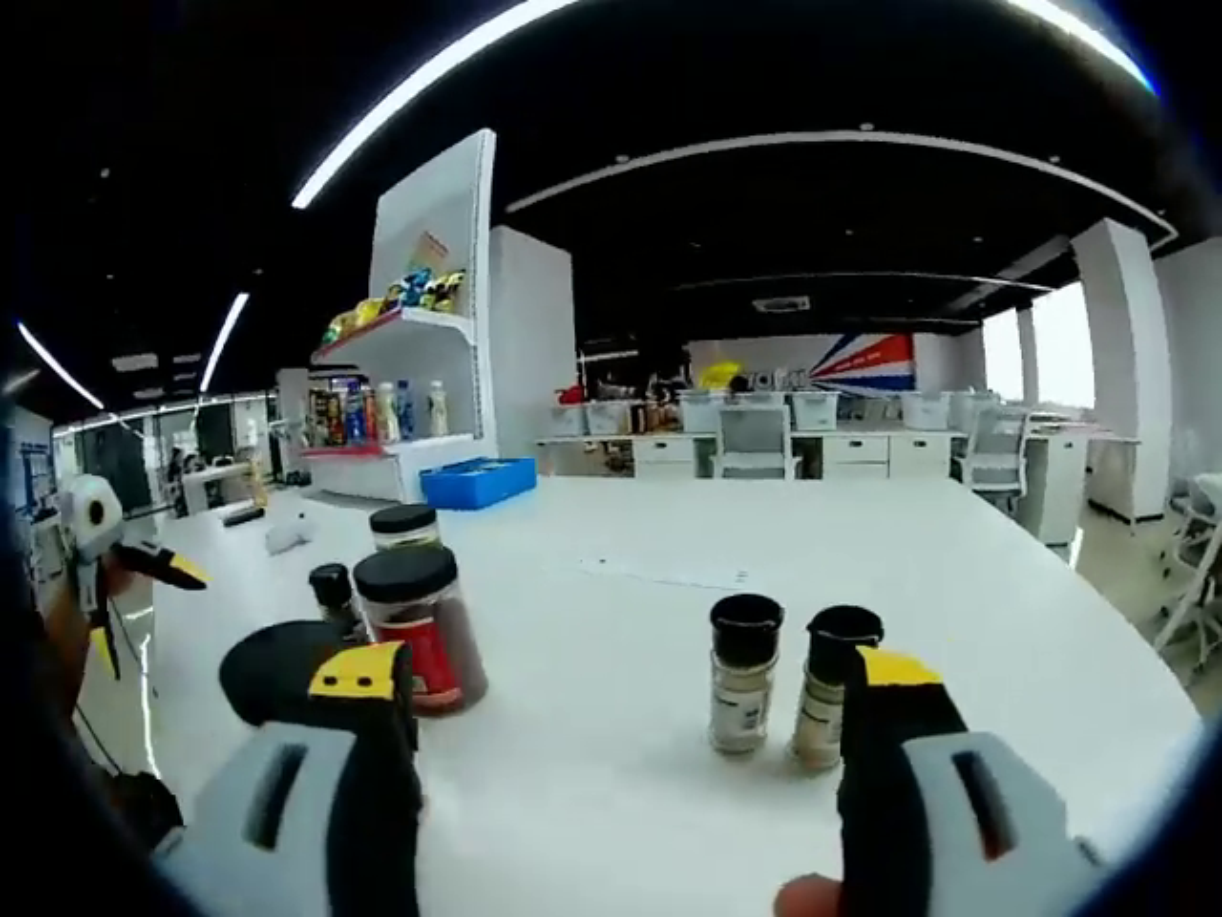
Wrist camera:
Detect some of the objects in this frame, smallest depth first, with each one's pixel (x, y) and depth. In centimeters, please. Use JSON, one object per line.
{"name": "spice jar with black lid", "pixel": [837, 633], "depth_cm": 17.1}
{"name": "spice jar with black lid", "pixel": [745, 637], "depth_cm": 18.9}
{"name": "spice jar with black lid", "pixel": [411, 595], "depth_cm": 23.0}
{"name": "spice jar with black lid", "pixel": [394, 526], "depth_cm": 37.7}
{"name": "blue plastic tray", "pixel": [476, 484], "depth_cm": 89.9}
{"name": "white display shelf", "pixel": [390, 333], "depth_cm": 102.5}
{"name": "clear plastic storage bin", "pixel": [965, 405], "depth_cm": 173.4}
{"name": "white drawer cabinet", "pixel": [911, 455], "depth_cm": 189.3}
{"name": "clear plastic storage bin", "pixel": [921, 411], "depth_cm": 193.2}
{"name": "white drawer cabinet", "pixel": [837, 449], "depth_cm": 208.1}
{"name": "clear plastic storage bin", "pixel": [814, 411], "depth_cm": 212.8}
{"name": "white office chair", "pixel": [753, 440], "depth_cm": 229.3}
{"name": "clear plastic storage bin", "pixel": [699, 407], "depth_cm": 238.2}
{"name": "white drawer cabinet", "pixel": [653, 455], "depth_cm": 254.6}
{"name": "clear plastic storage bin", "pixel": [604, 417], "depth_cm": 276.7}
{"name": "clear plastic storage bin", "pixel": [566, 421], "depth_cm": 289.1}

